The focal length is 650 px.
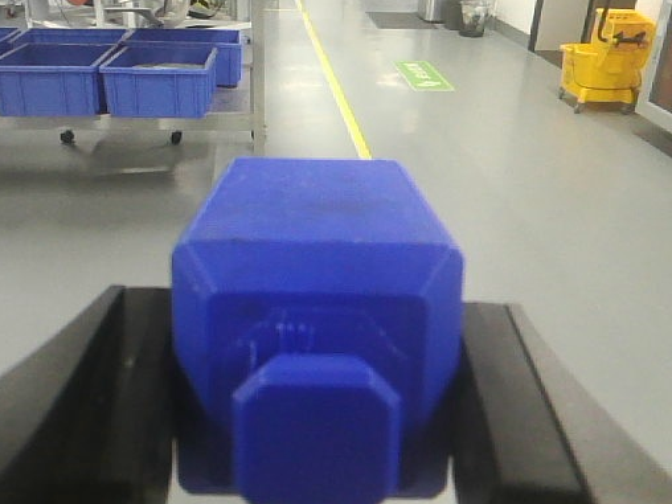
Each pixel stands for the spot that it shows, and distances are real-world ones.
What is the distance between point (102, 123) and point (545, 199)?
5.713 ft

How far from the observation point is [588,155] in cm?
315.4

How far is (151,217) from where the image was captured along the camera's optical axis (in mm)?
2373

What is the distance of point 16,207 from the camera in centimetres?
239.1

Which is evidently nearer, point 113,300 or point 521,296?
point 113,300

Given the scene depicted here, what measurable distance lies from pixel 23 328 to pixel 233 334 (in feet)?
6.25

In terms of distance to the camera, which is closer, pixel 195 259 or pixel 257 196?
pixel 195 259

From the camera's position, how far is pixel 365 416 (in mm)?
82

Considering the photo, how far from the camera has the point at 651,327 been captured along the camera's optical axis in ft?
6.48

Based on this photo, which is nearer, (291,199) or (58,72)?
(291,199)

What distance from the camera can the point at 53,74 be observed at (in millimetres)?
2051

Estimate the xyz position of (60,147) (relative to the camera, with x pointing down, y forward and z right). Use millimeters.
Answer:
(-477, 2903, -1260)

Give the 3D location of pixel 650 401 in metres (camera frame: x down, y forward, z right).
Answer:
(0.363, 1.699, 0.768)

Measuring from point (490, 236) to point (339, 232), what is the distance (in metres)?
2.37

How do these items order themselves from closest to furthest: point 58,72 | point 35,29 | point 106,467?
point 106,467
point 58,72
point 35,29

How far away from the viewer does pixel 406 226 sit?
96 mm

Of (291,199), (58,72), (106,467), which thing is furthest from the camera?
(58,72)

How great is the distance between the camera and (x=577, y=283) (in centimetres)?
215.9

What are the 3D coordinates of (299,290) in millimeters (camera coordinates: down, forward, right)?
(5, 85, -5)

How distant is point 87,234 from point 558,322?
1.55 m

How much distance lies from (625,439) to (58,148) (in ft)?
10.26

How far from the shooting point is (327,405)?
0.267 ft
